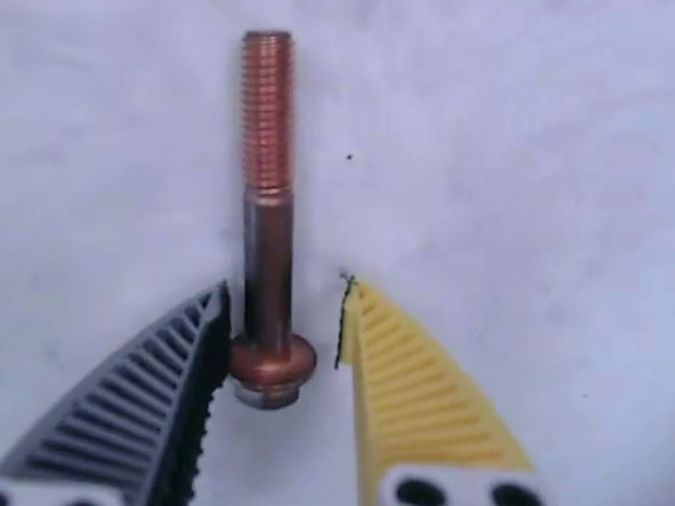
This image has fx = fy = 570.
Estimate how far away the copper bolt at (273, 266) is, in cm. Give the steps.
Physical span ~ 7.9 cm
Edges: (273, 30), (273, 409)
Span in the image = 409 - 30 = 379 px
Distance from the camera = focal length * physical span / span in the image = 570 * 7.9 / 379 = 11.9 cm
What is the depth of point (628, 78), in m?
0.124
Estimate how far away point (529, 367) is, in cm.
15.1
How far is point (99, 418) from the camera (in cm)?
9.0
